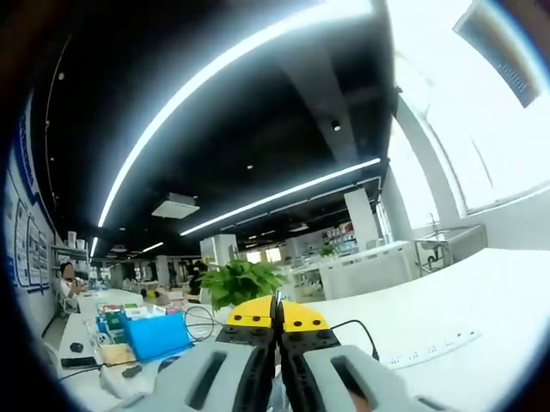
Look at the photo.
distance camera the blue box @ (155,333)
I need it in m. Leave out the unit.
0.35
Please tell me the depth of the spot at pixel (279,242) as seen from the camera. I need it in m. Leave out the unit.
4.71
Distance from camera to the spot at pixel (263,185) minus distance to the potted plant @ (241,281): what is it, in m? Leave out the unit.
3.04
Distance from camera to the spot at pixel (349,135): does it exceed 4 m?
No.
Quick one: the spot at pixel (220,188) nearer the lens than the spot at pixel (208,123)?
No.
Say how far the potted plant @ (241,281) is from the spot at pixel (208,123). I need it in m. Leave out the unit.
2.06
